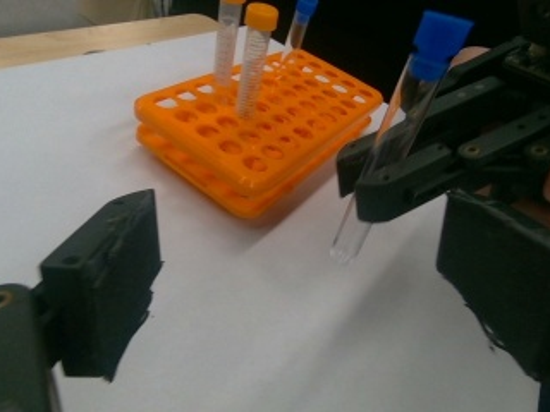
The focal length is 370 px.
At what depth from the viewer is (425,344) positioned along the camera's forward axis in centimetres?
25.1

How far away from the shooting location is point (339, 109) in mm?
357

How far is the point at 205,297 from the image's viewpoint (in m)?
0.230

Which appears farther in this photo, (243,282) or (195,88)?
(195,88)

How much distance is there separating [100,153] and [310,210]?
0.580 ft

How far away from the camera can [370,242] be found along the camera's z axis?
30.7 centimetres

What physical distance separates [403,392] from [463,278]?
16.7cm

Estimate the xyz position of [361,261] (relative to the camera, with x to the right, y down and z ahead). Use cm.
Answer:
(6.6, 4.3, 29.0)

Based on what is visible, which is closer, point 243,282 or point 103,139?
point 243,282

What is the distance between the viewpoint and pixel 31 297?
0.064m

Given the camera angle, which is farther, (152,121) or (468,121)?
(152,121)

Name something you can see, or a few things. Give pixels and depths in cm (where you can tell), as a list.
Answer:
- blue-capped rack tube (298, 21): 31.9 cm
- counter (26, 129): 28.9 cm
- clear blue-capped tube (403, 103)

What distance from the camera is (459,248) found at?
0.089 meters

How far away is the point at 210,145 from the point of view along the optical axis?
0.852 ft

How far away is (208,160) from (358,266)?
136mm

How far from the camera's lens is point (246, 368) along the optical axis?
207 millimetres

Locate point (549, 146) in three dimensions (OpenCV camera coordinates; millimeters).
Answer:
(103, -22, 144)

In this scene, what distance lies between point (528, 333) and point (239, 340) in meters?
0.169
